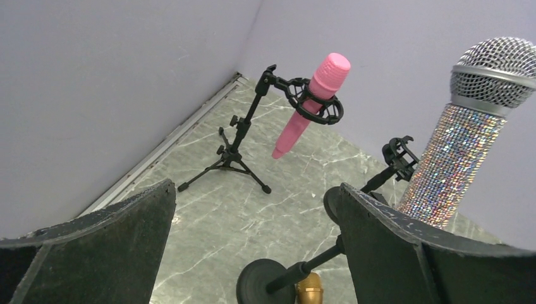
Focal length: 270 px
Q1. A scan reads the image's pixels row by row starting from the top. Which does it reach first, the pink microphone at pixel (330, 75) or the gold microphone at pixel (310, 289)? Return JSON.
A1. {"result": "the pink microphone"}

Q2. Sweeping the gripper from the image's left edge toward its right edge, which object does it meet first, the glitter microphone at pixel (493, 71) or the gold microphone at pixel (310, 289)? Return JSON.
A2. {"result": "the gold microphone"}

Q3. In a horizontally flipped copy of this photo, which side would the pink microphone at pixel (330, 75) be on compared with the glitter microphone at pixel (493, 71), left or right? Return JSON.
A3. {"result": "right"}

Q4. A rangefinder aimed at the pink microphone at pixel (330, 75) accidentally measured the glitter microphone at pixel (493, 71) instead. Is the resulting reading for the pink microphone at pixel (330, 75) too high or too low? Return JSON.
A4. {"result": "too low"}

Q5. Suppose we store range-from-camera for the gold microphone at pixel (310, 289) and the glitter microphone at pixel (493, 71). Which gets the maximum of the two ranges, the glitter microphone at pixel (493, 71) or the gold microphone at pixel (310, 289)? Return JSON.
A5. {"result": "the gold microphone"}

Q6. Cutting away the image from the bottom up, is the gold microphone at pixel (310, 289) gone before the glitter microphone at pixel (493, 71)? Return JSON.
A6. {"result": "yes"}

